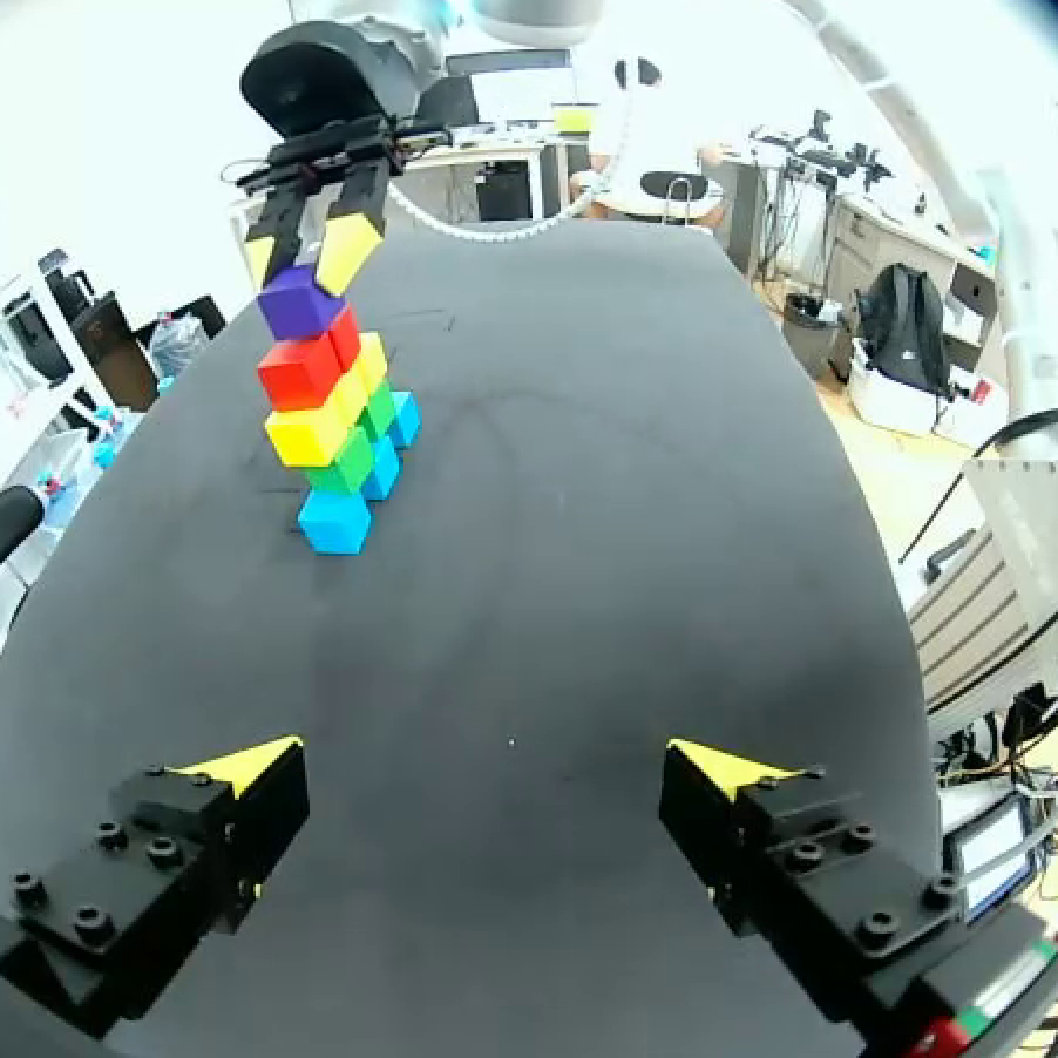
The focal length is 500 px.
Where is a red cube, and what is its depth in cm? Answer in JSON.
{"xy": [301, 369], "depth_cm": 21.7}
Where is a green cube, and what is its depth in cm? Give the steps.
Pixel: (348, 472)
Opposite edges: (322, 489), (371, 445)
Apparent span = sqrt((371 - 322)**2 + (489 - 445)**2) = 66 px
True span ~ 3.8 cm
Distance from the camera = focal length * true span / apparent span = 500 * 3.8 / 66 = 28.8 cm
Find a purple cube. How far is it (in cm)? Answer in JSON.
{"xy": [296, 303], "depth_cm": 20.3}
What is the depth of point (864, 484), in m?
1.231
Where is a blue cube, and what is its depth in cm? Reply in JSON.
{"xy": [331, 519], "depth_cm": 27.0}
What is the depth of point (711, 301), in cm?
44.9
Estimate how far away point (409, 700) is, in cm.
23.5
